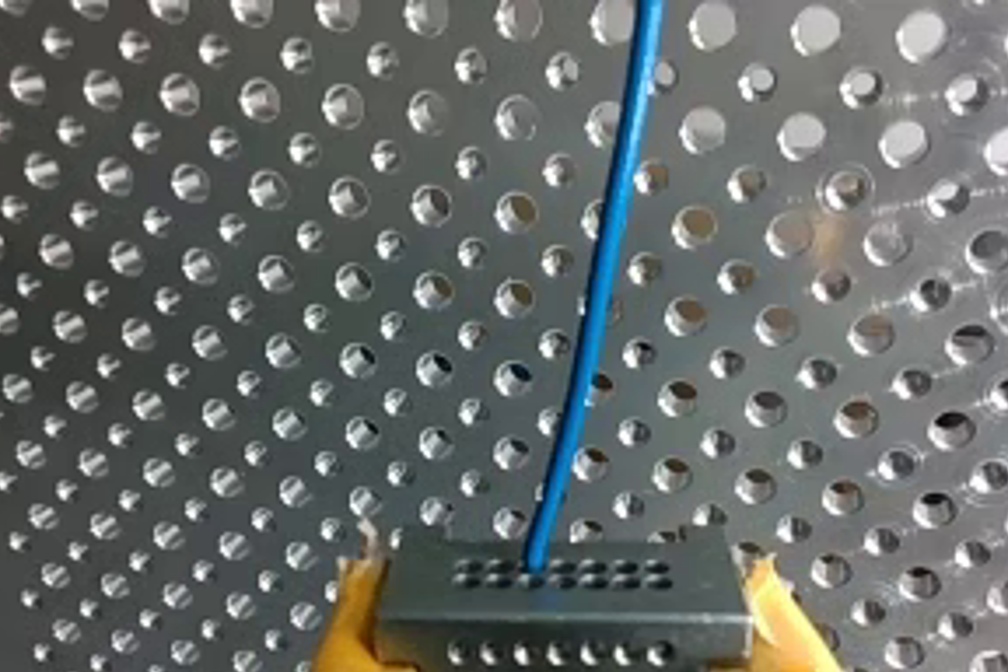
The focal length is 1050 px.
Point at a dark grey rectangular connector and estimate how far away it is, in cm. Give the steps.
Pixel: (596, 635)
Edges: (379, 619), (750, 619)
Size in pixels = 750 - 379 = 371 px
Physical size ≈ 4.1 cm
Depth = focal length · physical size / size in pixels = 1050 · 4.1 / 371 = 11.6 cm
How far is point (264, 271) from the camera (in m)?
0.257
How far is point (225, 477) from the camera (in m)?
0.289
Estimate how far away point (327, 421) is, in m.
0.271
